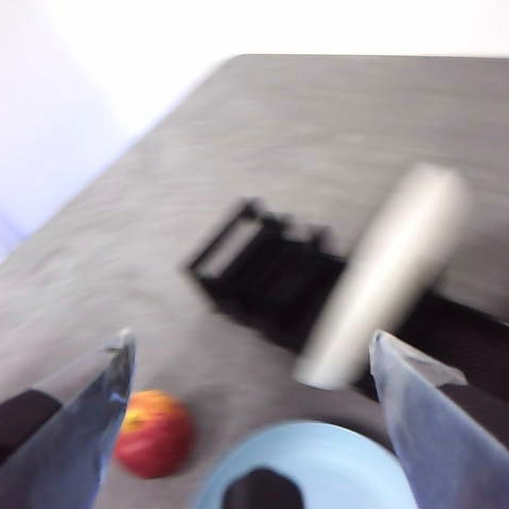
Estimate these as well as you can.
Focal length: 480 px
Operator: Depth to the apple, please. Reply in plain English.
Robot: The apple sits 41.4 centimetres from the camera.
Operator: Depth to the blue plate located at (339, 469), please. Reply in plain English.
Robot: The blue plate sits 38.7 centimetres from the camera.
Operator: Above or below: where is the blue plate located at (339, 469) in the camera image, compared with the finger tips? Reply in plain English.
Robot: The blue plate located at (339, 469) appears below the finger tips in the camera image.
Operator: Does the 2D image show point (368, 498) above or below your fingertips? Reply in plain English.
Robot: Point (368, 498) appears below the fingertips in the 2D image.
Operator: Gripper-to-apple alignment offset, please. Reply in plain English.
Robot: The sideways and vertical offset from the gripper's axis to the apple is 8.5 centimetres to the left and 22.4 centimetres down.
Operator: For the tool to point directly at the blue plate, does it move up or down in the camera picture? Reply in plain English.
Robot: For the fingers to point right at the blue plate, the wrist-cam view says move down.
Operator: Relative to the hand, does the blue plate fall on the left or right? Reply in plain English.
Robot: To bring the tool in line with the blue plate, nudge it right.
